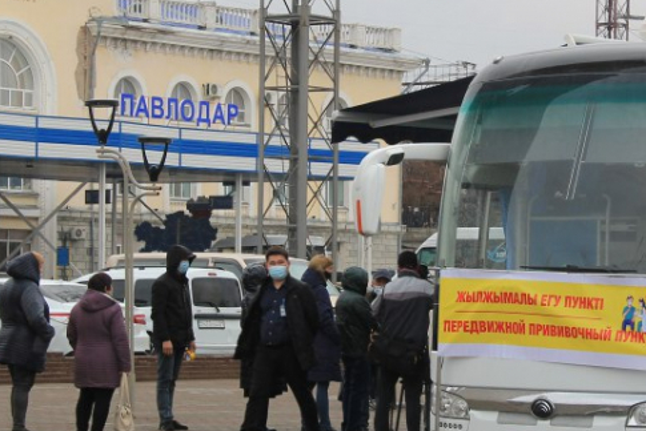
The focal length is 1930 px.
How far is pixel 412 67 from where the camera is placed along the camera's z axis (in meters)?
77.0

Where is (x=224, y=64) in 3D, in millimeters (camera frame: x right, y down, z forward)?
(-3659, -5621, 71920)

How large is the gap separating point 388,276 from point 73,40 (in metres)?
47.2

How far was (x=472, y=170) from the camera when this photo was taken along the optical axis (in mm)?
14805

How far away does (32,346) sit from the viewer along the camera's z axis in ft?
60.2

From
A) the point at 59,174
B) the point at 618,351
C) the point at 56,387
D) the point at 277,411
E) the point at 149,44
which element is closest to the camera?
the point at 618,351

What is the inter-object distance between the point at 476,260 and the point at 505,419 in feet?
4.08

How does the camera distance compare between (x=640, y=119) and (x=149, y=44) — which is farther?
(x=149, y=44)

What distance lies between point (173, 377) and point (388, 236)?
5671 centimetres

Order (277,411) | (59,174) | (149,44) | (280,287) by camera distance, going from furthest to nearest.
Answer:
(149,44) > (59,174) > (277,411) > (280,287)

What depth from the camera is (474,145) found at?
14865mm

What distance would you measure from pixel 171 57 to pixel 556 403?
57.0m

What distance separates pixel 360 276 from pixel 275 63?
103 ft

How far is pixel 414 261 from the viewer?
1749 centimetres

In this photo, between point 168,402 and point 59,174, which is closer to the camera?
point 168,402

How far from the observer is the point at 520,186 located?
1446 centimetres

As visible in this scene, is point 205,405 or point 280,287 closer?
point 280,287

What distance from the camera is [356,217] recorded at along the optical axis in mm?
14926

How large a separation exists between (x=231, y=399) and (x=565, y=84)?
12540 mm

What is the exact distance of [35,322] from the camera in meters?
18.4

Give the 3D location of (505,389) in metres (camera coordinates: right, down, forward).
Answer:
(1.36, 1.29, 14.33)

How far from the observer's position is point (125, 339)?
1803cm

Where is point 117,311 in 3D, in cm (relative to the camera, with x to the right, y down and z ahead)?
(-187, 88, 1776)
